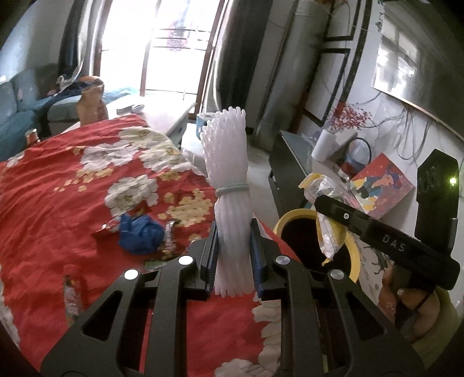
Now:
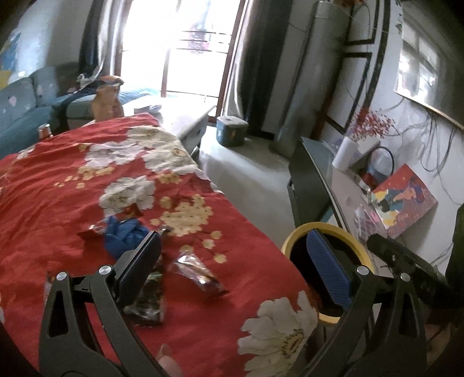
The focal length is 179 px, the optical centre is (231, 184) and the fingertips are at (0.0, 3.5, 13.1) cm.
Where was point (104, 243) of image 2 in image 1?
[120, 240]
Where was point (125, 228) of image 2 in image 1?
[139, 224]
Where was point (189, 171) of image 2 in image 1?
[186, 168]
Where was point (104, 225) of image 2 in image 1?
[116, 223]
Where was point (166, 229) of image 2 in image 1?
[174, 222]
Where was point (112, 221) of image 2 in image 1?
[125, 219]
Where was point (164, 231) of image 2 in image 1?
[173, 223]
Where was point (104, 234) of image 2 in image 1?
[119, 231]
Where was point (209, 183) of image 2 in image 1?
[205, 178]
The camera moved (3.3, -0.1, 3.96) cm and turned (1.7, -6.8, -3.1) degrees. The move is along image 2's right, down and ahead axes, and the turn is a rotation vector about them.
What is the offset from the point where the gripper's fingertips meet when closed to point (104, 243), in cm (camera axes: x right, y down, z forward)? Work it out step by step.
In image 1: (120, 240)
Lens distortion: too large to triangulate
Estimated depth: about 18.4 cm
Right of the camera: about -17.0 cm
Down from the camera: about 7.8 cm
From the fingertips = (right, down, depth) - fingertips = (-17.0, 7.8, 18.4) - (0.0, 3.5, 13.1) = (-17.0, 4.3, 5.3) cm
Between the fingers? no
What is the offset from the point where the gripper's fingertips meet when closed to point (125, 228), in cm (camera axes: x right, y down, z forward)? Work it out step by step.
In image 1: (139, 224)
Lens distortion: too large to triangulate
Estimated depth: about 20.3 cm
Right of the camera: about -14.2 cm
Down from the camera: about 5.9 cm
From the fingertips = (right, down, depth) - fingertips = (-14.2, 5.9, 20.3) - (0.0, 3.5, 13.1) = (-14.2, 2.4, 7.2) cm
Between the fingers? no
